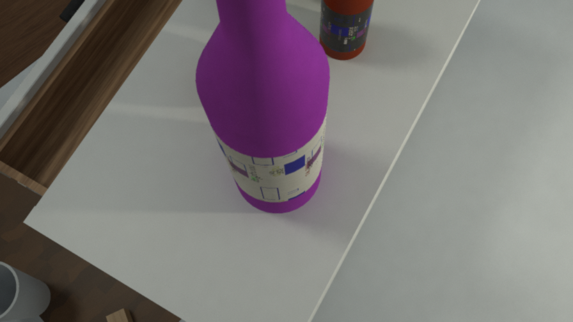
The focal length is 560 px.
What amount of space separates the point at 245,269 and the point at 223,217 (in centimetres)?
4.9

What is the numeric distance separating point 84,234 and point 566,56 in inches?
27.96

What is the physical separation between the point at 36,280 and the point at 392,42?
52.6cm

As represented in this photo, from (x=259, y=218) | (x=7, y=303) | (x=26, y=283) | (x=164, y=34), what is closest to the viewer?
(x=259, y=218)

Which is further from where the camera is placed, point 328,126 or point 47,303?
point 47,303

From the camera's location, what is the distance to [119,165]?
0.497 metres

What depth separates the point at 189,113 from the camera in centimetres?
51.1

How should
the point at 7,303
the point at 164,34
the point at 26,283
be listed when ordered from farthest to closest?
1. the point at 7,303
2. the point at 26,283
3. the point at 164,34

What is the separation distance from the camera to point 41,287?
0.706 metres

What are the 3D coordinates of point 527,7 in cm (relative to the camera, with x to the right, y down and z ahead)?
(36.6, -23.4, 84.6)

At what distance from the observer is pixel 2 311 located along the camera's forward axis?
2.268ft

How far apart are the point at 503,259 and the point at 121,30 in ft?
1.819

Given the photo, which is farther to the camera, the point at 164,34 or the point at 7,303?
the point at 7,303

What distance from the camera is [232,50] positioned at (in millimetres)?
263

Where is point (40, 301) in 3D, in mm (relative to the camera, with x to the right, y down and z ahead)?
(-309, 177, 699)

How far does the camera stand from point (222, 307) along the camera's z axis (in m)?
0.455

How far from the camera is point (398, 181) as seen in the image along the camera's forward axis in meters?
0.766

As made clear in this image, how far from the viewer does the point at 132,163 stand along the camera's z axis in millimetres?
497

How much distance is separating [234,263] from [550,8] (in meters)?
0.664

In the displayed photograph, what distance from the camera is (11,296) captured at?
2.366 ft

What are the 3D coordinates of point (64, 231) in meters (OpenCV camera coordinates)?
(-0.191, 0.061, 0.479)

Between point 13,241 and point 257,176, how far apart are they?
52.8 cm
